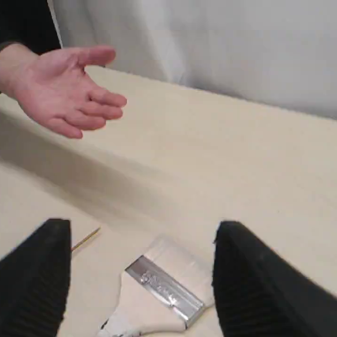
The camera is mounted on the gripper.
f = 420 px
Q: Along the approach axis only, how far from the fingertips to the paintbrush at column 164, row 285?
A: roughly 0.272 metres
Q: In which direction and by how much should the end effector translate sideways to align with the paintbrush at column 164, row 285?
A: 0.026 metres to the right
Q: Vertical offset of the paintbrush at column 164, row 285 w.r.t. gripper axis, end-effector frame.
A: 0.228 metres down
